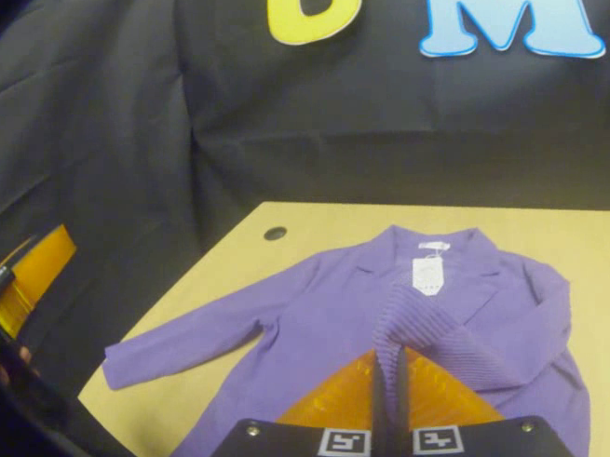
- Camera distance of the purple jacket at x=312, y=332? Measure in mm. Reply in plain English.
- From the viewpoint of this photo, the purple jacket at x=312, y=332 is 378 mm away.
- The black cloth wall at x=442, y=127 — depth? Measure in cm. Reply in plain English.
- Measured from the camera, the black cloth wall at x=442, y=127 is 50.6 cm away.
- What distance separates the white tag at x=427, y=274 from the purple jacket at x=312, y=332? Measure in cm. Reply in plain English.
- Measured in 3D, the distance from the white tag at x=427, y=274 to the purple jacket at x=312, y=332 is 19.6 cm.
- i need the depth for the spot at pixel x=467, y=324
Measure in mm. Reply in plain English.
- Relative to the camera, the spot at pixel x=467, y=324 sits at a depth of 315 mm.
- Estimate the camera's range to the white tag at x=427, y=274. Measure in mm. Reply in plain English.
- The white tag at x=427, y=274 is at a depth of 413 mm.
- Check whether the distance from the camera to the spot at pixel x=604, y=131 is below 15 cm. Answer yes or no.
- no
